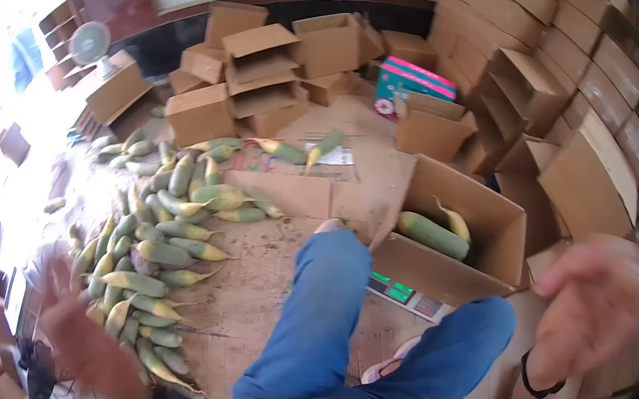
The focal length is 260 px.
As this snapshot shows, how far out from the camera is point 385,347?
0.704 m

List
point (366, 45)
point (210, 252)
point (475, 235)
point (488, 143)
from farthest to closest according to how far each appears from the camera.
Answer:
point (366, 45) > point (488, 143) > point (210, 252) > point (475, 235)

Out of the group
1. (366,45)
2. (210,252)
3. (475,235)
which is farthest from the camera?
(366,45)

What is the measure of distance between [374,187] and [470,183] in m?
0.465

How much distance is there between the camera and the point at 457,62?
963 mm

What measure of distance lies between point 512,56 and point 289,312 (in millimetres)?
1137

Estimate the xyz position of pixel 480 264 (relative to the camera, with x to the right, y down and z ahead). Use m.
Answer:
(0.478, 0.195, 0.630)

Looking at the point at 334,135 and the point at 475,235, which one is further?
the point at 334,135

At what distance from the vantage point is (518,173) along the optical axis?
2.147 feet

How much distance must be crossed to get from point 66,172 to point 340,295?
1.591 meters

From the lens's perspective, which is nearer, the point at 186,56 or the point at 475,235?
the point at 475,235

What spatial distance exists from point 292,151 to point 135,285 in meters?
0.760

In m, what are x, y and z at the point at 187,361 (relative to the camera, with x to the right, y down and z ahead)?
(-0.407, 0.527, 0.612)

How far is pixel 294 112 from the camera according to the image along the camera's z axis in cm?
112.0

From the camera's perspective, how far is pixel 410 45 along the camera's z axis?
112.5 cm

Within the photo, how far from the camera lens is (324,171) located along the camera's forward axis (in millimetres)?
994

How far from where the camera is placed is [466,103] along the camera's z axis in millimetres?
939

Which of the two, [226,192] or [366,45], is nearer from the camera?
[226,192]

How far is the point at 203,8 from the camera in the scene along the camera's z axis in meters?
1.121

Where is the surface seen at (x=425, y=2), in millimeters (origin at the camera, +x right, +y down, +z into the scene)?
(631, -1097, 1030)

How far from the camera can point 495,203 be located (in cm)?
52.5

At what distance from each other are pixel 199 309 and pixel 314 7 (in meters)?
1.468

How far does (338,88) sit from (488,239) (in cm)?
95.2
